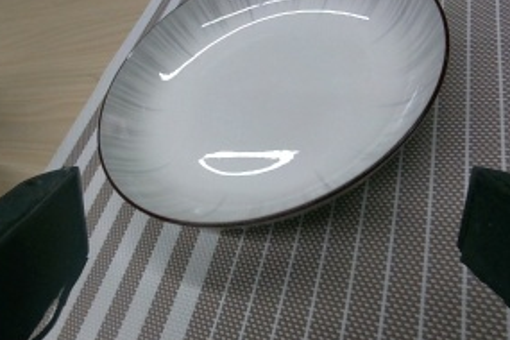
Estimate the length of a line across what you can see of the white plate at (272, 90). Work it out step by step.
Physical span ≈ 17.2 cm
Edges: (106, 168), (440, 12)
Span in the image = √((440 - 106)² + (168 - 12)²) = 369 px
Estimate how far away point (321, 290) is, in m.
0.154
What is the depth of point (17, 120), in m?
0.324
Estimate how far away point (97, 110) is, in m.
0.287
